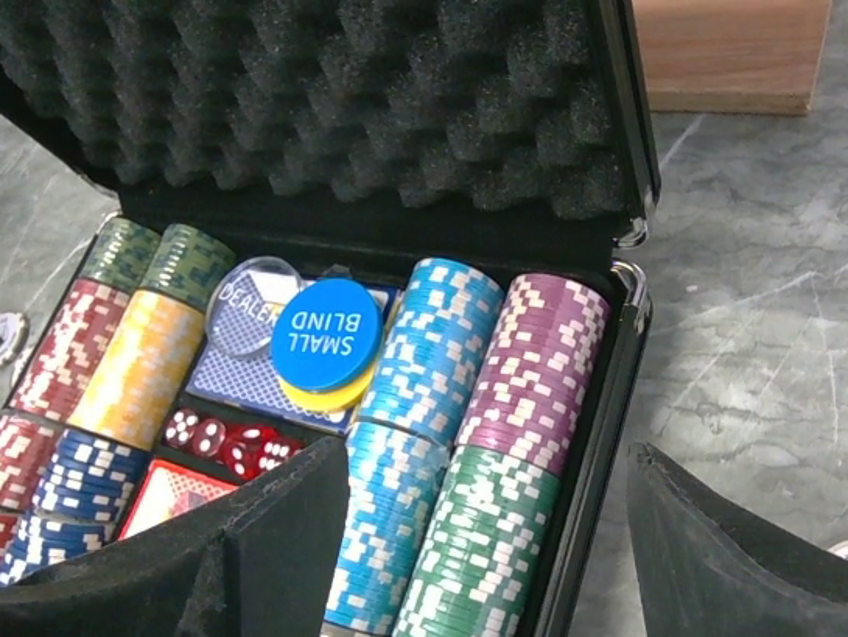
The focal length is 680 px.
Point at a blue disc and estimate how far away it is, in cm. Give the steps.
Location: (330, 323)
Edges: (283, 379), (369, 293)
Size in pixels = √((369 − 283)² + (379 − 293)²) = 122 px
Actual size ≈ 4.9 cm
Depth = focal length × actual size / size in pixels = 680 × 4.9 / 122 = 27.3 cm
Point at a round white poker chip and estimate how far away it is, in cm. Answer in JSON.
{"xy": [0, 341], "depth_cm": 40.4}
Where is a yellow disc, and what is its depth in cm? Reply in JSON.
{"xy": [335, 401], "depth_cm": 27.2}
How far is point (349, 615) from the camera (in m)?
0.23
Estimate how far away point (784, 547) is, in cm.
8.6
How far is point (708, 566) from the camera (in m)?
0.09
